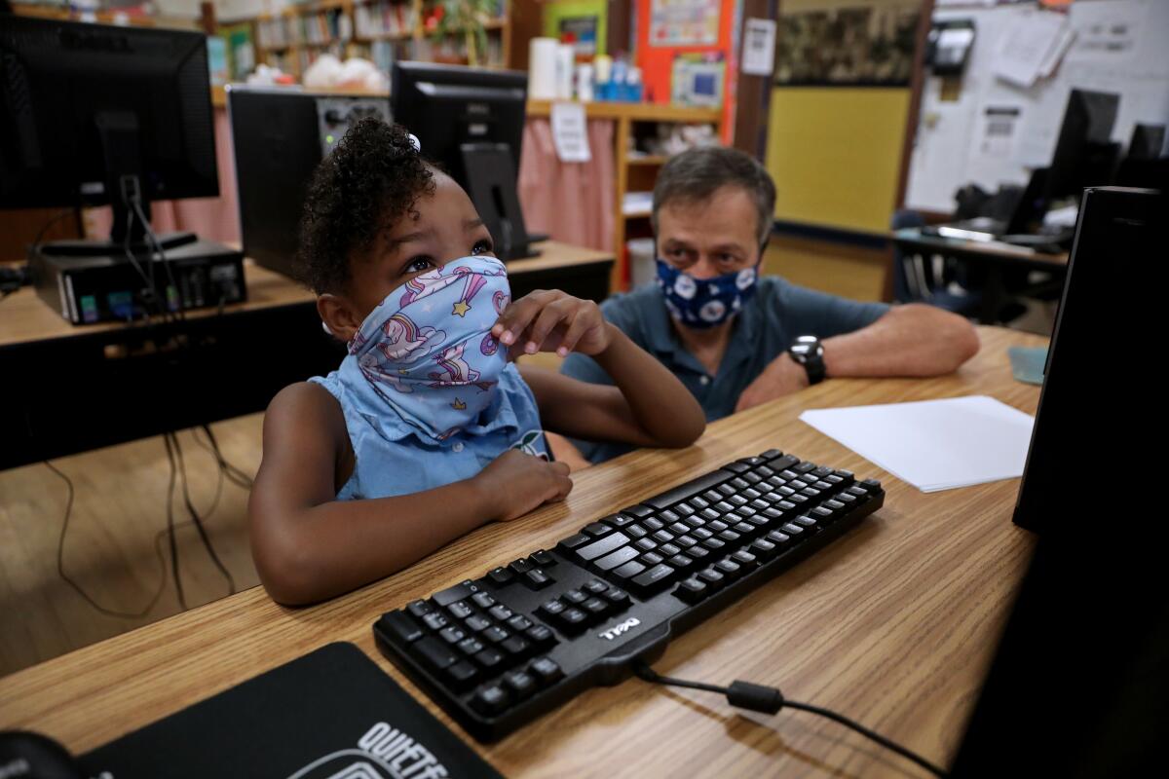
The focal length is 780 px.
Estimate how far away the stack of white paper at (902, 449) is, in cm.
103.7
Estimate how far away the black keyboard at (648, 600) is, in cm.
60.3
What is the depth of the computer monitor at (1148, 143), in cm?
331.0
